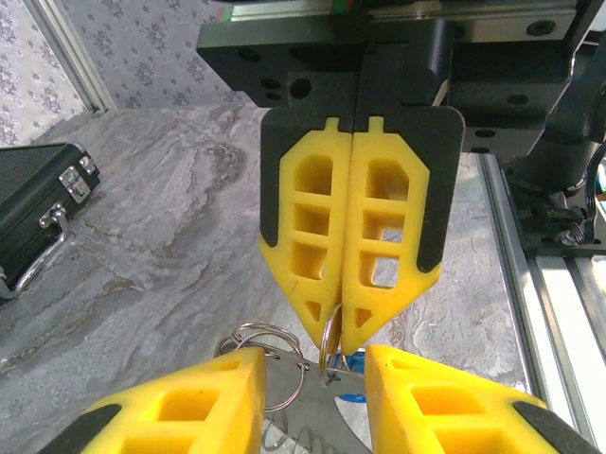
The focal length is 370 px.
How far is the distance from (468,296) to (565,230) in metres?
0.113

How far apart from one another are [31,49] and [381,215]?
826mm

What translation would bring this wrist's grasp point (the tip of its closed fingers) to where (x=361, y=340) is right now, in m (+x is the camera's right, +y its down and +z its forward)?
(0.013, -0.004, 0.010)

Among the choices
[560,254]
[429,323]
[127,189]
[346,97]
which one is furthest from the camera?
[127,189]

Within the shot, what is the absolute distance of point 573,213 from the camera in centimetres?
32.7

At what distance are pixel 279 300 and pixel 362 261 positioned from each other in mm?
234

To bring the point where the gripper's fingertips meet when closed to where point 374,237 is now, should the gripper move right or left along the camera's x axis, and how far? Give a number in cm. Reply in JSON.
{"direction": "right", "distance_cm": 1.7}

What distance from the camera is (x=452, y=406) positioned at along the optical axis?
72 millimetres

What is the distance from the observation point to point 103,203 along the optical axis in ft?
1.552

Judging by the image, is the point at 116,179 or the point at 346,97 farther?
the point at 116,179

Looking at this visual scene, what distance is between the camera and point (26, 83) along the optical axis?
0.650 m

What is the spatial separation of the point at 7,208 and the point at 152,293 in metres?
0.181

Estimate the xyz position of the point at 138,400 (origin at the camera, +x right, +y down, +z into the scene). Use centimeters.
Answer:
(-3.0, 3.1, 6.6)

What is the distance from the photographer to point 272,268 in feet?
0.353

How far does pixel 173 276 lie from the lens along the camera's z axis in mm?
362

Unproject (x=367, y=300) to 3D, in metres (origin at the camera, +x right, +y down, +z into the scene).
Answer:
(0.016, 0.019, 0.099)

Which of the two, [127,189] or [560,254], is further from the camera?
[127,189]

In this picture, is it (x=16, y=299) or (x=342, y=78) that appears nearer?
(x=342, y=78)

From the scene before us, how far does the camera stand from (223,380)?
0.238ft

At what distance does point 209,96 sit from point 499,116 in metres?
0.710

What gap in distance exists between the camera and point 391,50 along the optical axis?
8.9cm

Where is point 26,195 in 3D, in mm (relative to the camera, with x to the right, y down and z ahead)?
(-300, -34, 391)

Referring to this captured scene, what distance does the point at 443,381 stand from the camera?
71 mm

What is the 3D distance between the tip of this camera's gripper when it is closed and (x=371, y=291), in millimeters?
24

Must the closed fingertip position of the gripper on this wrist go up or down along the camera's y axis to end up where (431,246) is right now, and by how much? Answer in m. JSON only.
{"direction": "up", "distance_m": 0.030}

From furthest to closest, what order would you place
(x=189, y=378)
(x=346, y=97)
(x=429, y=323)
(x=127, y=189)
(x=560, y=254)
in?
1. (x=127, y=189)
2. (x=560, y=254)
3. (x=429, y=323)
4. (x=346, y=97)
5. (x=189, y=378)

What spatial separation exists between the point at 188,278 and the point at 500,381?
0.898ft
